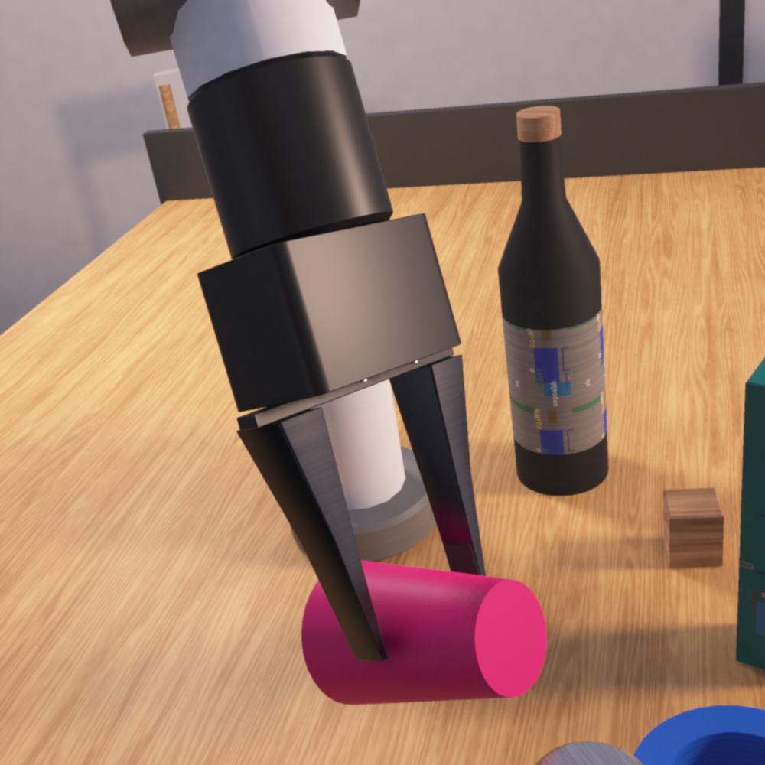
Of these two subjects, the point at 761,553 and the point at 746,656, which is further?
the point at 746,656

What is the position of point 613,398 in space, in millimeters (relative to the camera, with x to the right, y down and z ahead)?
(213, 15, 932)

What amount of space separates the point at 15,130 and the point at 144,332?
2.04m

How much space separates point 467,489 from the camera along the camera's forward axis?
1.580 ft

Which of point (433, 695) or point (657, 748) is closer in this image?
point (433, 695)

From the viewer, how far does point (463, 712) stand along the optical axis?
2.072 ft

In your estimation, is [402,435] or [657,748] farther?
[402,435]

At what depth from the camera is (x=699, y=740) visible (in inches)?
20.95

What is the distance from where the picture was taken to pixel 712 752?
53.9cm

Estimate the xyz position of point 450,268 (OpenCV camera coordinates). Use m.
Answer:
(0.085, -0.141, 1.256)

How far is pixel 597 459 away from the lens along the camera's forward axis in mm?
807

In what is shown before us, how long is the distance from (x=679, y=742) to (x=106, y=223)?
2894mm

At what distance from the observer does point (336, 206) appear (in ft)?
1.36

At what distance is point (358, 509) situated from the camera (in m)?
0.78

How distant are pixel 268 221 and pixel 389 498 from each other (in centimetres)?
40.3

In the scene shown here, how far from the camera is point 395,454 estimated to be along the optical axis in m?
0.78

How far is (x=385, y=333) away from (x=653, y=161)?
3.701 ft

